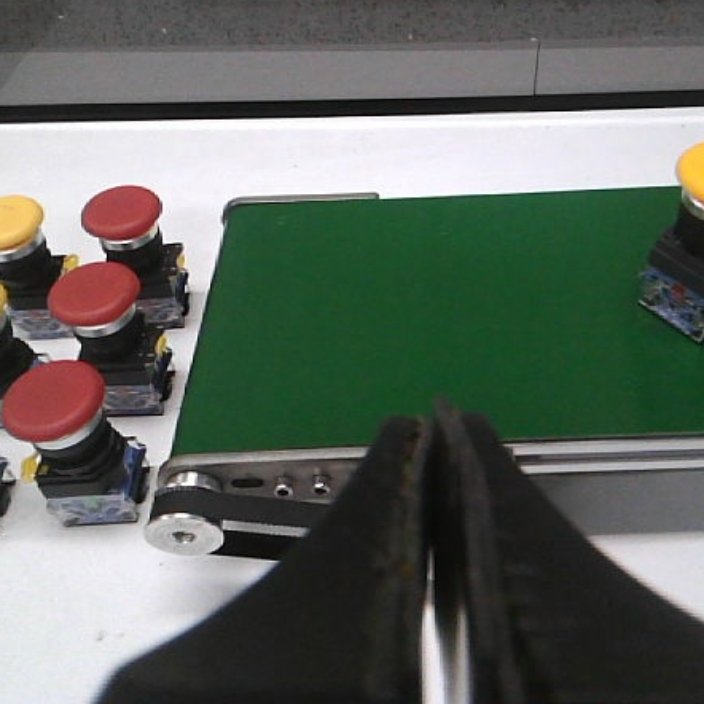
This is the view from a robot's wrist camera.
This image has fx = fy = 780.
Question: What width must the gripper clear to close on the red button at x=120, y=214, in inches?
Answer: 1.5 inches

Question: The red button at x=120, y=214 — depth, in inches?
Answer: 15.2 inches

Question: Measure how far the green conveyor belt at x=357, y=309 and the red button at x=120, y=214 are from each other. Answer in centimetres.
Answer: 13.5 centimetres

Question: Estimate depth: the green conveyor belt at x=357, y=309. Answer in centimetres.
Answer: 34.4 centimetres

